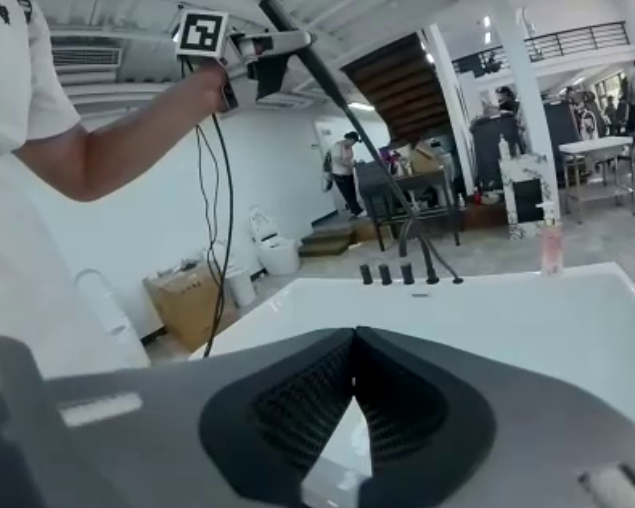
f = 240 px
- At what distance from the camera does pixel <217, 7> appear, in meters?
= 1.32
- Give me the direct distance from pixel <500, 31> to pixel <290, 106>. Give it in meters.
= 3.54
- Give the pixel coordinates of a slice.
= slice not visible
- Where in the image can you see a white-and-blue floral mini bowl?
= not visible
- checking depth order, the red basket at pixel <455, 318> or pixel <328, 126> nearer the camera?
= not visible
